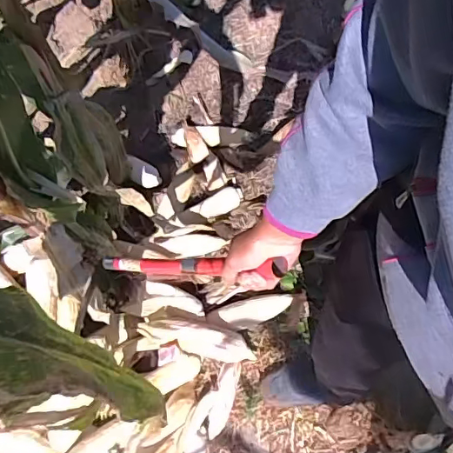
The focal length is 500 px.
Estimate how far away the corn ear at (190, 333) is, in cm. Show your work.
Edges: (141, 323), (254, 358)
Physical size: about 27.6 cm
Size in pixels = sqrt((254 - 141)^2 + (358 - 323)^2) = 118 px
Distance = focal length * physical size / size in pixels = 500 * 27.6 / 118 = 116.9 cm
